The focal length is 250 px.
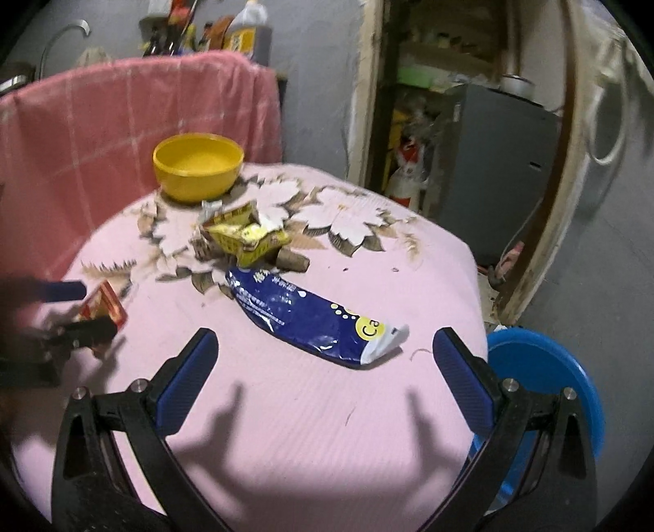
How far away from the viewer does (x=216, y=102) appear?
388 mm

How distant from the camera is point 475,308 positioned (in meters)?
0.22

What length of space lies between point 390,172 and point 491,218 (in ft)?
2.54

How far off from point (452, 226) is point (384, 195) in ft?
2.17

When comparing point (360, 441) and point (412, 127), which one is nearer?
point (360, 441)

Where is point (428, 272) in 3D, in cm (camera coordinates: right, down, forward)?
(11.0, 1.3, 24.2)

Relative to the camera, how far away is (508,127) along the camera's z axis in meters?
0.71

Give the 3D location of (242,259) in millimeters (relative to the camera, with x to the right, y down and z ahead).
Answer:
(-65, -1, 196)

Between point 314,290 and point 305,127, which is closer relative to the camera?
point 314,290

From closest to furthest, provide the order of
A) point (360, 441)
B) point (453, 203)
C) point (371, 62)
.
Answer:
point (360, 441), point (371, 62), point (453, 203)

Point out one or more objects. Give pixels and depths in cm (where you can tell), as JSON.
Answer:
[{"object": "blue wrapper", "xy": [311, 319], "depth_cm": 17.9}, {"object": "blue basin", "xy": [544, 377]}, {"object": "grey cabinet", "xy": [491, 164], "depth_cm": 82.3}]

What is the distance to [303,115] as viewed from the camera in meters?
0.66

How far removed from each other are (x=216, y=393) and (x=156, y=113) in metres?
0.40

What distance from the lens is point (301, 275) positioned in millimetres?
239

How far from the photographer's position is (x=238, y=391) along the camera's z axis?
13.4cm

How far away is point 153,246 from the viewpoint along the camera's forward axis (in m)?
0.23

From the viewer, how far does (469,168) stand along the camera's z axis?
868 mm

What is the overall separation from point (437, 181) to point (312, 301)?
48.51 inches
